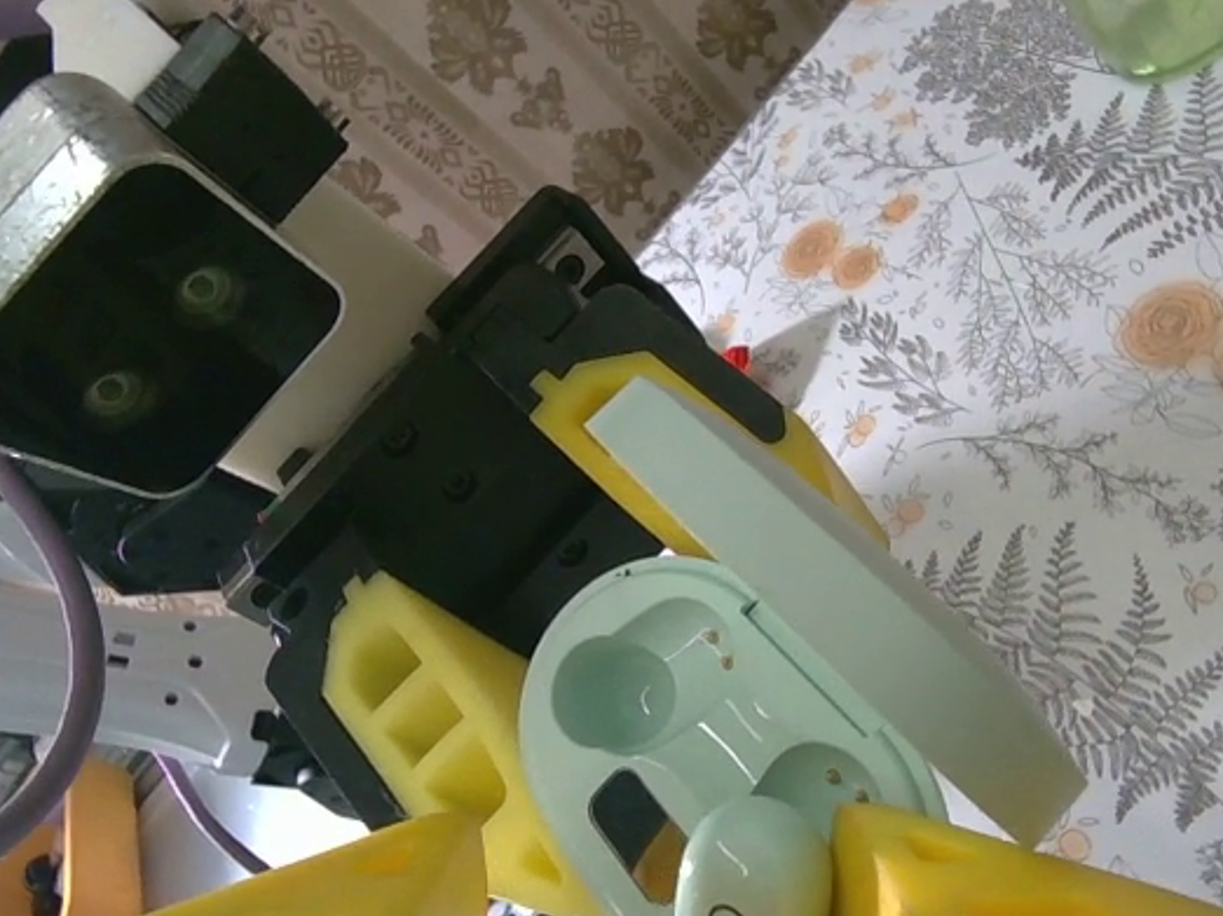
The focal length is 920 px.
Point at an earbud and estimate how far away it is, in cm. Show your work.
Location: (755, 865)
Edge pixels: (677, 896), (828, 913)
Size in pixels = √((828 - 677)² + (913 - 896)²) = 152 px
Physical size ≈ 1.5 cm
Depth = focal length × physical size / size in pixels = 920 × 1.5 / 152 = 9.1 cm
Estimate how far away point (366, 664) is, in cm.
13.6
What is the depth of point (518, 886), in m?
0.12
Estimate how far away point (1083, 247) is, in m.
0.41
